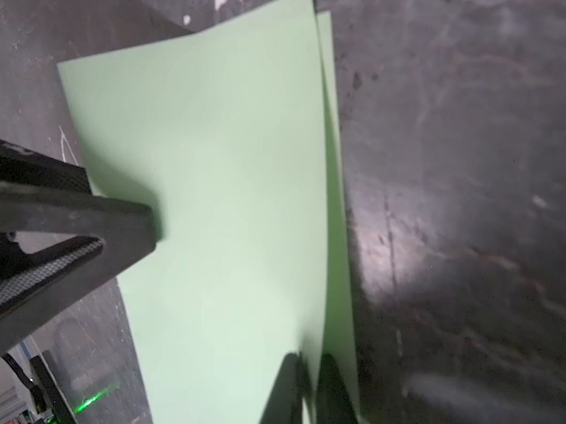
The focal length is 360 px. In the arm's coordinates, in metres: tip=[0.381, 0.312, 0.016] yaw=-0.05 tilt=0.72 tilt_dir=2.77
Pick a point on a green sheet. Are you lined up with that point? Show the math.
Green sheet: pixel (206, 121)
Where the gripper would land if lowered straight down: (317, 360)
Offset right in the picture ≈ -0.033 m
Offset up in the picture ≈ 0.059 m
Picture right, in the arm's axes = (cos(yaw), sin(yaw)) = (cos(-0.05), sin(-0.05)) = (0.999, -0.050)
Picture up, in the arm's axes = (-sin(yaw), cos(yaw)) = (0.050, 0.999)
Move = offset right × picture right + offset up × picture up = -0.033 × (0.999, -0.050) + 0.059 × (0.050, 0.999) = (-0.030, 0.061) m
Goal = tip + move = (0.381, 0.312) + (-0.030, 0.061) = (0.351, 0.373) m
Distance to move = √((-0.030)² + 0.061²) = 0.068 m
Lined up (within 0.02 m)? 0.068 ≥ 0.02, so no
